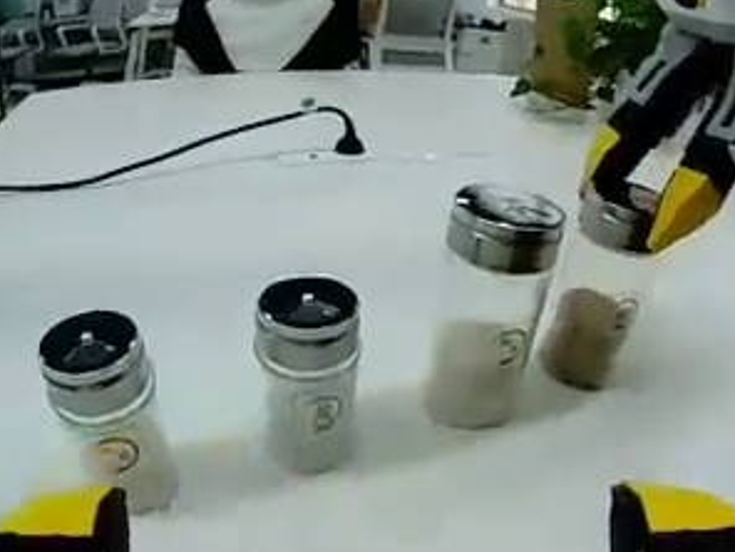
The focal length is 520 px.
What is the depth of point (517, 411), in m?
0.287
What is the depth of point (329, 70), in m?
1.186
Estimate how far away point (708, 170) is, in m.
0.213
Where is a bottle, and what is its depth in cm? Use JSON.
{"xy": [502, 232], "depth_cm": 21.7}
